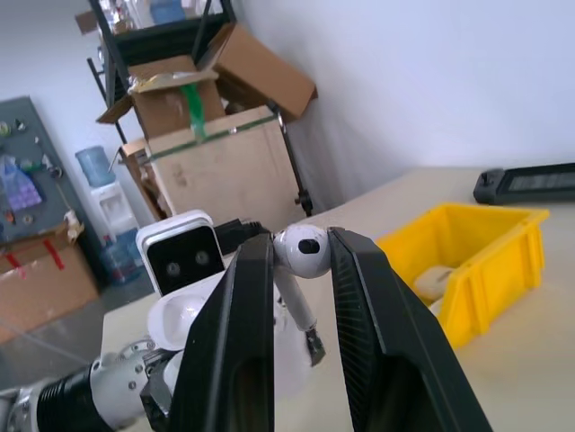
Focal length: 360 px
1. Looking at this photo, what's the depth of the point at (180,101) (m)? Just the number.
1.022
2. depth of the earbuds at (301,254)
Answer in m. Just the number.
0.099
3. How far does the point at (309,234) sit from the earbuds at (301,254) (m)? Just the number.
0.006
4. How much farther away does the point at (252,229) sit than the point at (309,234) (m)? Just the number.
0.149
